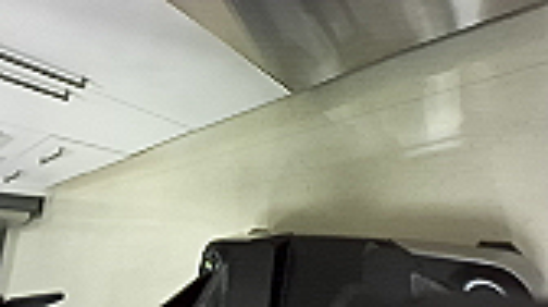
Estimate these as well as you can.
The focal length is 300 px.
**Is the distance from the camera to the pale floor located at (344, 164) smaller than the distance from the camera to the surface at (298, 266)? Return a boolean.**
False

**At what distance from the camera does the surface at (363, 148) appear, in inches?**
Depth: 34.0 in.

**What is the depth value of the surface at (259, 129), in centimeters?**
That's 111.7 cm.

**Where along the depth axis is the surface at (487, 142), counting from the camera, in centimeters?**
The surface at (487, 142) sits about 70.2 cm away.

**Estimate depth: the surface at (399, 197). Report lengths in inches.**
About 30.8 in from the camera.

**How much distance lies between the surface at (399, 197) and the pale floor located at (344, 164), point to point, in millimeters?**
Best guess: 181 mm.

